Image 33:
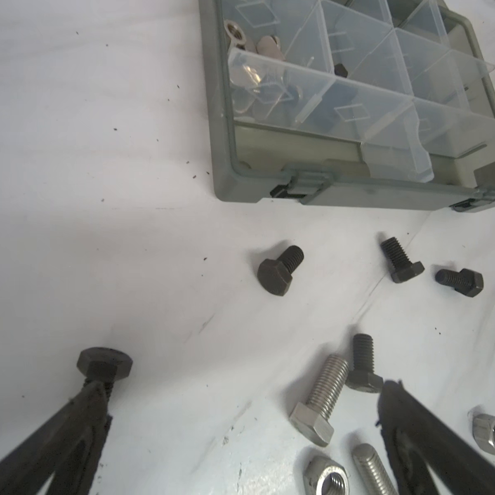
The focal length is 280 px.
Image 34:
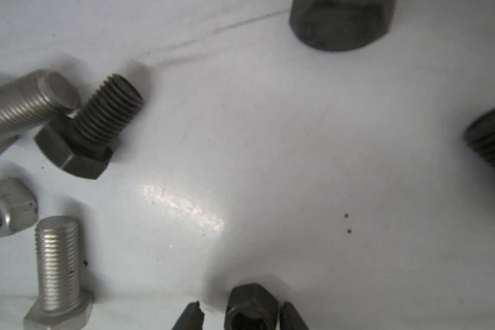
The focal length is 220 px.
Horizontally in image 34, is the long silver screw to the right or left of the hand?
left
